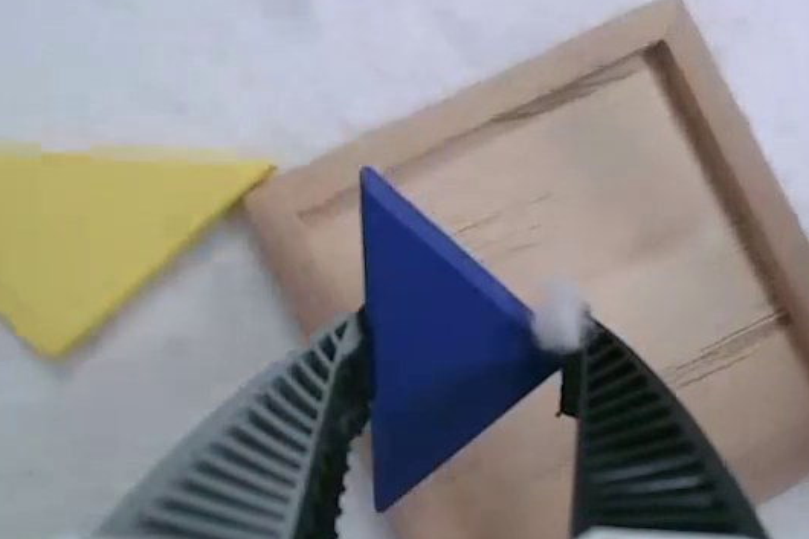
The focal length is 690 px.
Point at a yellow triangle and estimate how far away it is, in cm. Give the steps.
Pixel: (83, 237)
Endpoints: (103, 324), (109, 149)
Size in pixels = √((109 − 103)² + (324 − 149)²) = 175 px
Real size ≈ 4.1 cm
Distance = focal length × real size ÷ size in pixels = 690 × 4.1 ÷ 175 = 16.2 cm
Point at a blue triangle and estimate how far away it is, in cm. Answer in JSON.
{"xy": [440, 336], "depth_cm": 11.4}
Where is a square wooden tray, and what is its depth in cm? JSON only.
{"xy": [738, 231], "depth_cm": 18.0}
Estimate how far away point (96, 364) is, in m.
0.168
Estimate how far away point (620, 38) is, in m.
0.182
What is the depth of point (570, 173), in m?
0.180
